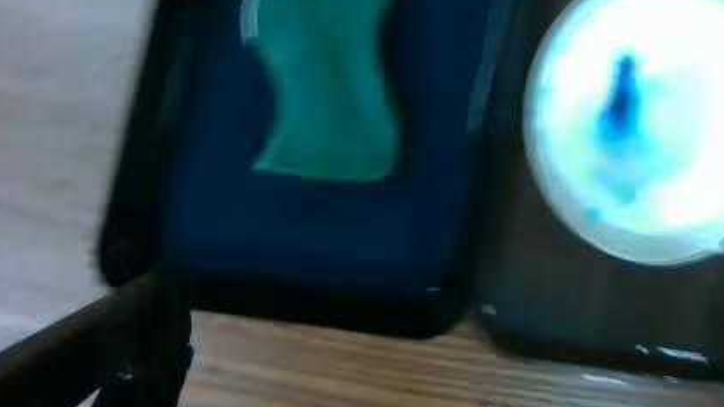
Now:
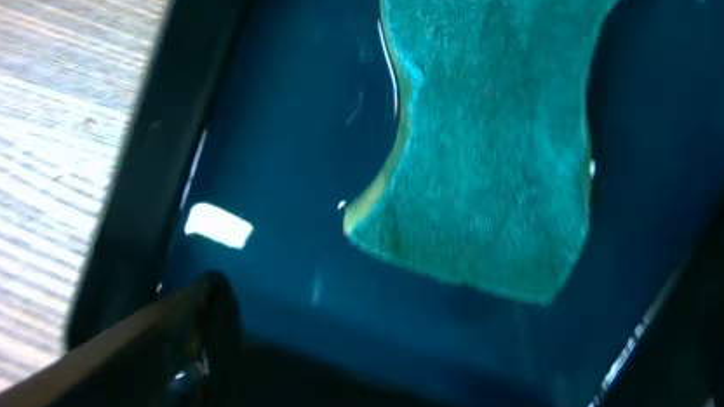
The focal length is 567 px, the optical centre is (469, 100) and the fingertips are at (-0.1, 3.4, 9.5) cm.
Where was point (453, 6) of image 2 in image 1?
[294, 27]
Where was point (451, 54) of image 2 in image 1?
[297, 52]
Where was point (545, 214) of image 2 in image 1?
[368, 129]
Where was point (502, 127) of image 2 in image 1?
[333, 86]
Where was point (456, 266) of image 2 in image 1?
[326, 171]
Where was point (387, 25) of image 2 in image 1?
[260, 43]
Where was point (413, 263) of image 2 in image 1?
[301, 175]
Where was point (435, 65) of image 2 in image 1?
[291, 59]
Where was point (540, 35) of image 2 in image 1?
[342, 33]
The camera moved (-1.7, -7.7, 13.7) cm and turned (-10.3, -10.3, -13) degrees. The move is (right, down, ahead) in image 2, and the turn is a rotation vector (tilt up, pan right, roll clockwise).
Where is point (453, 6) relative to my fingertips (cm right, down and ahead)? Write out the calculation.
In image 1: (294, 27)
Lens distortion: small
With the camera's turn undone = (294, 27) rotated by (10.3, 10.3, 13) degrees = (427, -102)
Disparity in y = -102 − 6 = -108 px
Pixels from centre = -102 − 100 = -202 px
Depth = (focal length × move down − pixels from centre × move ahead) ÷ disparity = (567 × (-7.7) − (-202) × 13.7) ÷ (-108) = (-4365.9 − (-2767.4)) ÷ (-108) = -1598.5 ÷ (-108) = 14.8 cm
Right of the camera = (x − centre x) × depth ÷ focal length = (453 − 469) × 14.8 ÷ 567 = -0.4 cm
Down from the camera = (y − centre y) × depth ÷ focal length = (6 − 100) × 14.8 ÷ 567 = -2.5 cm
Offset = (right, down, depth) − fingertips = (-0.4, -2.5, 14.8) − (-0.1, 3.4, 9.5) = (-0.3, -5.9, 5.3) cm
If I closed now, would that point be between the fingertips? no
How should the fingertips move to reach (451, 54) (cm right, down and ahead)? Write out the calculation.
In image 1: (297, 52)
Lens distortion: small
With the camera's turn undone = (297, 52) rotated by (10.3, 10.3, 13) degrees = (425, -76)
Disparity in y = -76 − 54 = -130 px
Pixels from centre = -76 − 100 = -176 px
Depth = (focal length × move down − pixels from centre × move ahead) ÷ disparity = (567 × (-7.7) − (-176) × 13.7) ÷ (-130) = (-4365.9 − (-2411.2)) ÷ (-130) = -1954.7 ÷ (-130) = 15.0 cm
Right of the camera = (x − centre x) × depth ÷ focal length = (451 − 469) × 15.0 ÷ 567 = -0.5 cm
Down from the camera = (y − centre y) × depth ÷ focal length = (54 − 100) × 15.0 ÷ 567 = -1.2 cm
Offset = (right, down, depth) − fingertips = (-0.5, -1.2, 15.0) − (-0.1, 3.4, 9.5) = (-0.4, -4.6, 5.5) cm
If I closed now, would that point be between the fingertips? no
